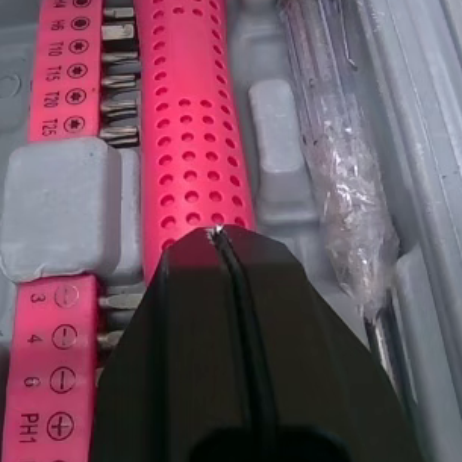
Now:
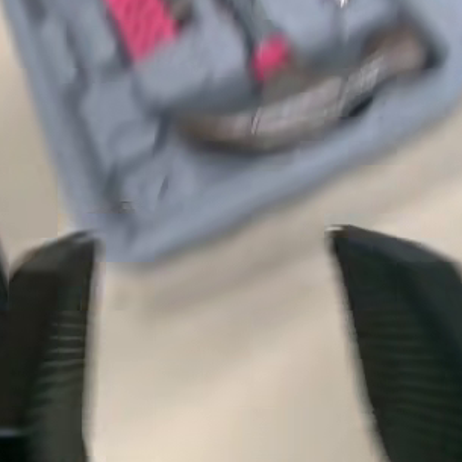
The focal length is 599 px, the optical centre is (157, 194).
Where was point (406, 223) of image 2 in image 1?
out of view
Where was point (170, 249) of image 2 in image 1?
out of view
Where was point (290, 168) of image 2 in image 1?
out of view
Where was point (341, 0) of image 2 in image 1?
out of view
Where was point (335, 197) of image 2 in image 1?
out of view
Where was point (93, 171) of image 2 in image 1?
out of view
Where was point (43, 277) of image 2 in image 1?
on the gripper
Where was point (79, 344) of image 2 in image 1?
on the gripper
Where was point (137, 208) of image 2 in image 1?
out of view
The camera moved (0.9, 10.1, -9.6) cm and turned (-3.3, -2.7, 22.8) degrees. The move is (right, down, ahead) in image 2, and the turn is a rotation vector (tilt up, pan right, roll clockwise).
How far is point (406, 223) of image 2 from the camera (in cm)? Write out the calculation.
Match in image 1: out of view, so can't triangulate
Depth by eye ~ 16.6 cm
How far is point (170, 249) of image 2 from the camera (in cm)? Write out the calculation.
Match in image 1: out of view, so can't triangulate
Depth by eye ~ 17.3 cm
